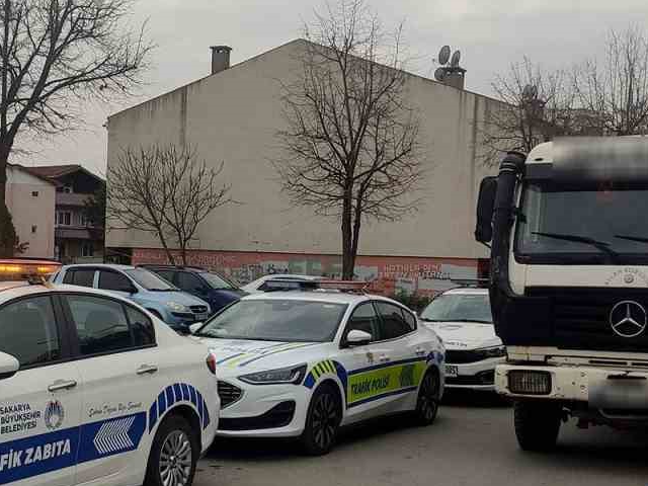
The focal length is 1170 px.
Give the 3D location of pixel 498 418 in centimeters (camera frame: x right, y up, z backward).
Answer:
(206, -207, -1369)

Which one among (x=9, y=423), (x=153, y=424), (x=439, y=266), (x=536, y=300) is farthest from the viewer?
(x=439, y=266)

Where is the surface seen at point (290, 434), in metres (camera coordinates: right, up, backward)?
(-0.30, -1.69, -10.22)

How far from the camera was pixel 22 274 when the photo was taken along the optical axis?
313 inches

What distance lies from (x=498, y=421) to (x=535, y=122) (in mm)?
29246

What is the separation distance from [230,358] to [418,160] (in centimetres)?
3835

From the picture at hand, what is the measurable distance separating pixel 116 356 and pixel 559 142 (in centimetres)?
463

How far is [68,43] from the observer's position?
43015 mm

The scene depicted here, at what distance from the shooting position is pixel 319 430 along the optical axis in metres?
10.6

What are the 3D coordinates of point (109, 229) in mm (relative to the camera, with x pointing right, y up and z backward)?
(-10227, 634, -55875)

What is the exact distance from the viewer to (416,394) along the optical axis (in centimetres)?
1259

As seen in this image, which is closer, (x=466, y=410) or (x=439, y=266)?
(x=466, y=410)

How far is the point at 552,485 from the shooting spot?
30.2ft

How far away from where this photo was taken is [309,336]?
11.4 meters

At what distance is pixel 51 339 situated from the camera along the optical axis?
702cm

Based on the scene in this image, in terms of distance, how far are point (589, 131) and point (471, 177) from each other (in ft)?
34.7

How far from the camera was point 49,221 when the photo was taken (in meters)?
80.0

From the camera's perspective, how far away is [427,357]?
41.9 ft

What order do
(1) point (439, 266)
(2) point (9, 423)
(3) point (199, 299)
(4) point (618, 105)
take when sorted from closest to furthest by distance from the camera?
(2) point (9, 423)
(3) point (199, 299)
(4) point (618, 105)
(1) point (439, 266)

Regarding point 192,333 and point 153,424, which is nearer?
point 153,424

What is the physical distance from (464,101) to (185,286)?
23.8m

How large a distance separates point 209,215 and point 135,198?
3.43 m

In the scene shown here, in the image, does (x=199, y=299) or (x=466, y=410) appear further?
(x=199, y=299)
